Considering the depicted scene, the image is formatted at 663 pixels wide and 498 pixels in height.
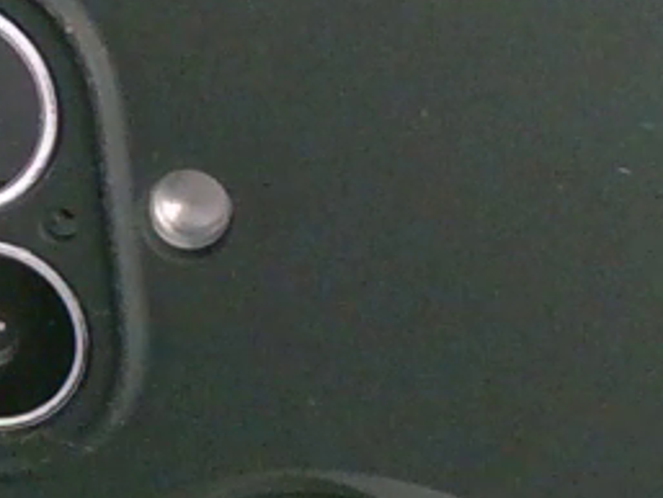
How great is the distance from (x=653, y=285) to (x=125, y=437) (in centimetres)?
4.4

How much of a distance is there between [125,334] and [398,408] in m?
0.023

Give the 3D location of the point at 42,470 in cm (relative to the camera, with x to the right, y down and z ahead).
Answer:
(-2.4, 1.8, 8.3)

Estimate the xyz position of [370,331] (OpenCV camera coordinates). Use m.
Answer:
(0.003, 0.007, 0.081)

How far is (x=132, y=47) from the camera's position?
7.5 centimetres

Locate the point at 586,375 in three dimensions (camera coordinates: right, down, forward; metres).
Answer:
(0.020, 0.010, 0.082)

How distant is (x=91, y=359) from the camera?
8.1 centimetres

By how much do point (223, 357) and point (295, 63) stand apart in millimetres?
24

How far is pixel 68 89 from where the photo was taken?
0.246ft

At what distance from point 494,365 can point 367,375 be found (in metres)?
0.010

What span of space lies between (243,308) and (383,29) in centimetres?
2.4

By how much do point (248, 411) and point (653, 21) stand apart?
1.71 inches

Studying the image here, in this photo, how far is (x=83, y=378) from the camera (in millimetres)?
81

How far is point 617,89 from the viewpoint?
7.6 cm

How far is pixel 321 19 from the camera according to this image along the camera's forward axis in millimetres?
75

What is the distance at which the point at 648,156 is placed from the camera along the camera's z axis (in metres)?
0.077

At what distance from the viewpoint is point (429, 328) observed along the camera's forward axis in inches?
3.18

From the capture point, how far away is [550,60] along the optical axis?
0.076m
